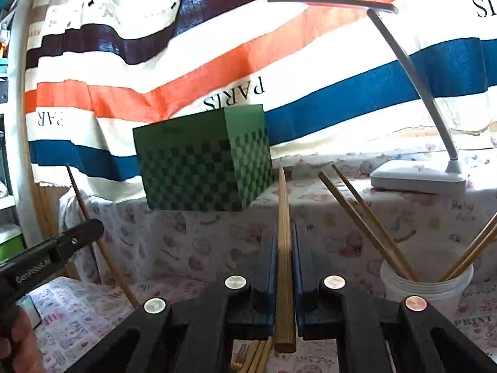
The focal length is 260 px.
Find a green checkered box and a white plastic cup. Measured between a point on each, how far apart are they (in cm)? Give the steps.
Green checkered box: pixel (201, 162), depth ≈ 32.7 cm
White plastic cup: pixel (430, 259), depth ≈ 25.1 cm
Offset in the image plane ≈ 29.3 cm
Depth offset = 32.7 − 25.1 = 7.6 cm
Distance = √(offset in the image plane² + depth offset²) = √(29.3² + 7.6²) = 30.3 cm
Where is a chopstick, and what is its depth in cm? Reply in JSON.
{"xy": [389, 243], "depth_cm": 25.4}
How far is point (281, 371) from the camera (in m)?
0.212
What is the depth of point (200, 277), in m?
0.402
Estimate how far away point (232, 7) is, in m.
0.380
